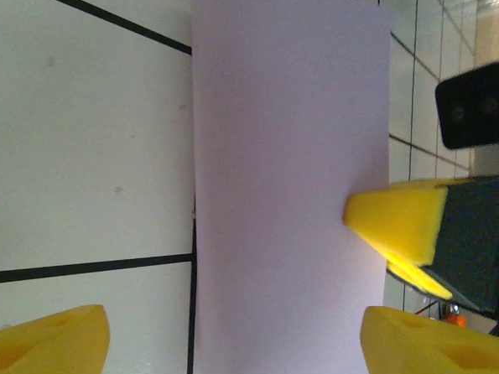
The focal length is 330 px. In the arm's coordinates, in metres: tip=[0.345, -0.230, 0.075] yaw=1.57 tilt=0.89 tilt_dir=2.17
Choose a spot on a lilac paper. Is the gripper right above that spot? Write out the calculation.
Lilac paper: pixel (291, 72)
Where the gripper would land: (123, 280)
Error right in the picture ≈ 0.054 m
Error up in the picture ≈ 0.090 m
Picture right, in the arm's axes = (cos(yaw), sin(yaw)) = (cos(1.57), sin(1.57)) = (0.001, 1.000)
Picture up, in the arm's axes = (-sin(yaw), cos(yaw)) = (-1.000, 0.001)
Move = error right × picture right + error up × picture up = 0.054 × (0.001, 1.000) + 0.090 × (-1.000, 0.001) = (-0.090, 0.054) m
Target = tip + move = (0.345, -0.230) + (-0.090, 0.054) = (0.255, -0.176) m
Distance to move = √((-0.090)² + 0.054²) = 0.105 m
Lined up (within 0.02 m)? 0.105 ≥ 0.02, so no
